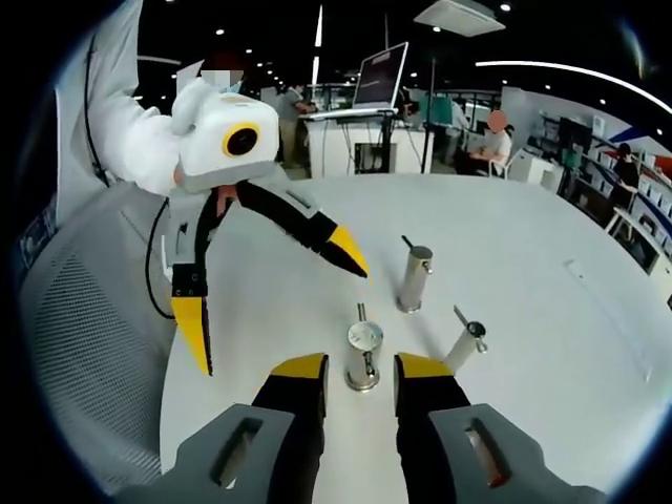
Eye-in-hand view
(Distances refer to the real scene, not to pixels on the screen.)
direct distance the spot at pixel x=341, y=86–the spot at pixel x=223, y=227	519.1 centimeters
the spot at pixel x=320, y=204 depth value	40.1 centimeters
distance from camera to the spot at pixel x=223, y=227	34.3 centimeters
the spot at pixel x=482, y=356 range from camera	15.9 centimeters
